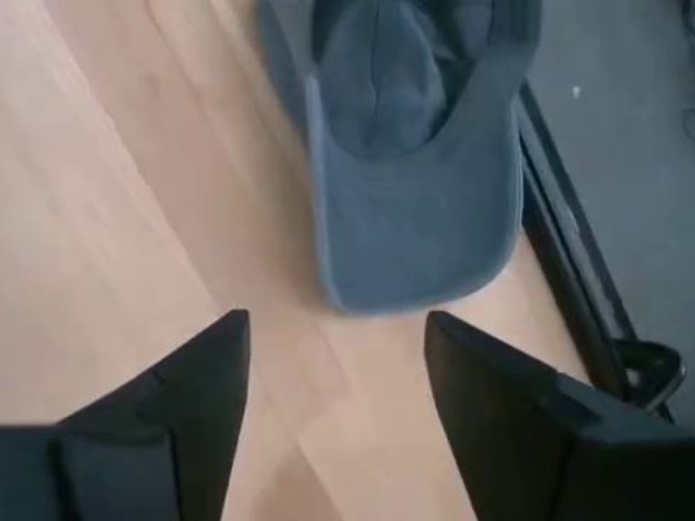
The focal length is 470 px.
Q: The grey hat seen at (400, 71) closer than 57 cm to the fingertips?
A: Yep
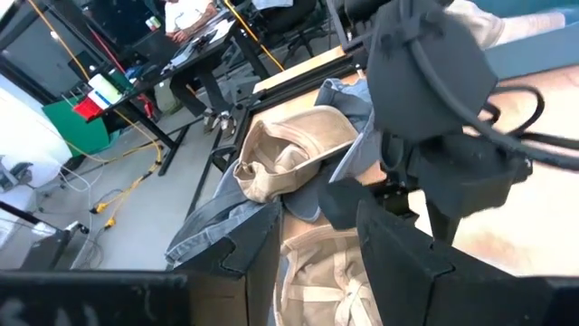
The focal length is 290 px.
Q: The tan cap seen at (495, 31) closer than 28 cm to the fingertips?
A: Nope
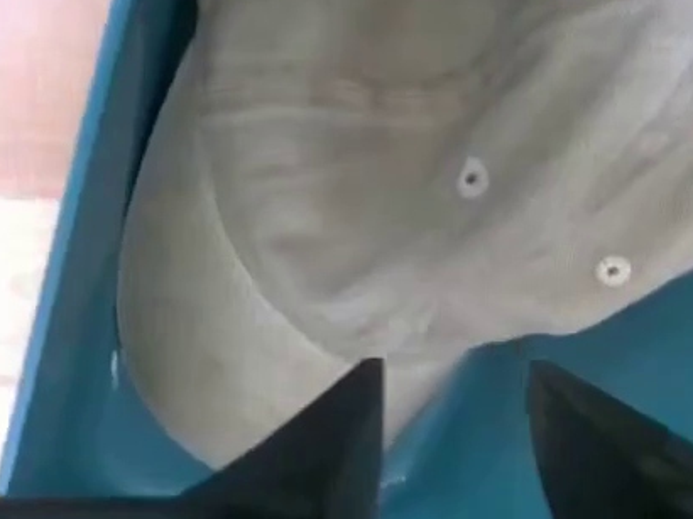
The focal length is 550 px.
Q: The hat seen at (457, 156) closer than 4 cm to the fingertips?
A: Nope
